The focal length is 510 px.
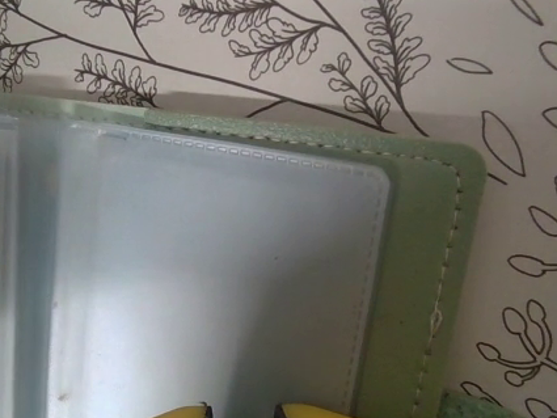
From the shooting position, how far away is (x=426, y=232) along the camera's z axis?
84mm

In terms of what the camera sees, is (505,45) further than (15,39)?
No

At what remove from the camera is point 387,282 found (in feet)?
0.280

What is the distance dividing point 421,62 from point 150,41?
49mm

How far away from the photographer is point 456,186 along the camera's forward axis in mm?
83

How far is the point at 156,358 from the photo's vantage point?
96 mm

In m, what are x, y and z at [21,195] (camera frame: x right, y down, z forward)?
(-0.051, -0.003, 0.097)

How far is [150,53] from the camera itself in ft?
0.316

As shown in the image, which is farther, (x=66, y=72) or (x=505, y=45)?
(x=66, y=72)

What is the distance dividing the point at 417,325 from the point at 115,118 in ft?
0.214

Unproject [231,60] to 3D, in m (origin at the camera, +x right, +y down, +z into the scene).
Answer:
(-0.009, -0.026, 0.093)

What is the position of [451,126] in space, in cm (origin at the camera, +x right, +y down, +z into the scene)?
(2.7, -1.3, 8.4)

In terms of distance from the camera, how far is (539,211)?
8.3cm

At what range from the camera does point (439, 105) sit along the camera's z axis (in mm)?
85

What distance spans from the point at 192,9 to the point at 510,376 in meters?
0.084

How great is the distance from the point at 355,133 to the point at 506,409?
0.053 m

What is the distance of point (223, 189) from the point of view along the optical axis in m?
0.090

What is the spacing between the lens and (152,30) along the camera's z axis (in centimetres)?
9.6

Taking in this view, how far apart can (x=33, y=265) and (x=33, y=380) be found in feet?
0.084
